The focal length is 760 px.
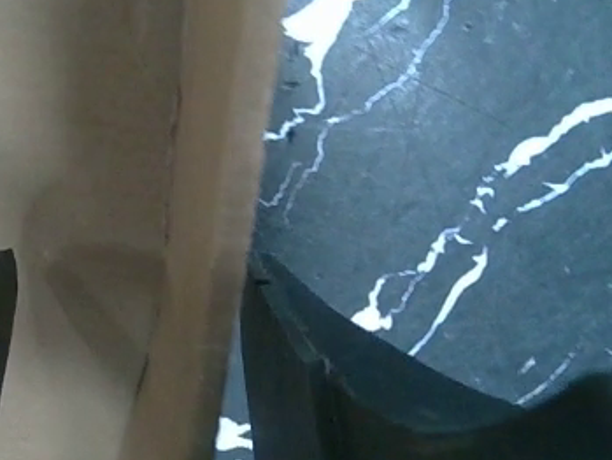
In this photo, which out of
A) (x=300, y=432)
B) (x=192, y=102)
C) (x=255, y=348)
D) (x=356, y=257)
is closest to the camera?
(x=300, y=432)

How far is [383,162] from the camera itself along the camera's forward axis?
16.3 cm

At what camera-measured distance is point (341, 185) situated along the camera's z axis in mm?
164

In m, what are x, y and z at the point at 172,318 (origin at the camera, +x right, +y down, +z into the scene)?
(-0.028, 0.018, 0.158)

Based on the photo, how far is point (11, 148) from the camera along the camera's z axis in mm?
147

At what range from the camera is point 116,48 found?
0.470ft

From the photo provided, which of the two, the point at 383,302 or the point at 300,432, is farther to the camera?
the point at 383,302

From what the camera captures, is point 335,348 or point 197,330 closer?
point 335,348

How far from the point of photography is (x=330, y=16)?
15.0 centimetres

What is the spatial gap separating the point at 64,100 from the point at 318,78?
0.05 meters

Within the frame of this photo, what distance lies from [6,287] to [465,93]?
0.10 metres

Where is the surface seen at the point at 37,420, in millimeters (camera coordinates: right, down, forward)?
(-63, 45, 173)

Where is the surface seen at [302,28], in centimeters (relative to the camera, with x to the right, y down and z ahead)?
(-0.1, -3.9, 14.9)

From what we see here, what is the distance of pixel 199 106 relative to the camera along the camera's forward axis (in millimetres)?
144

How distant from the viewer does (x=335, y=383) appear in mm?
84

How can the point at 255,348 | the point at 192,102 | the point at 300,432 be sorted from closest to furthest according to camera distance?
the point at 300,432 < the point at 255,348 < the point at 192,102

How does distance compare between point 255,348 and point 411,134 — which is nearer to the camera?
point 255,348

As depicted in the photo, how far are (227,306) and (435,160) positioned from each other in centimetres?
5.5

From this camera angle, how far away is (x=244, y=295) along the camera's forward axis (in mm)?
138

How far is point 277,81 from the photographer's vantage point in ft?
0.50

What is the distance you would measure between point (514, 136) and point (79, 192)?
3.57 inches

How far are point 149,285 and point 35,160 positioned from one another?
37 mm

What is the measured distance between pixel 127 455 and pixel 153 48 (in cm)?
9.5
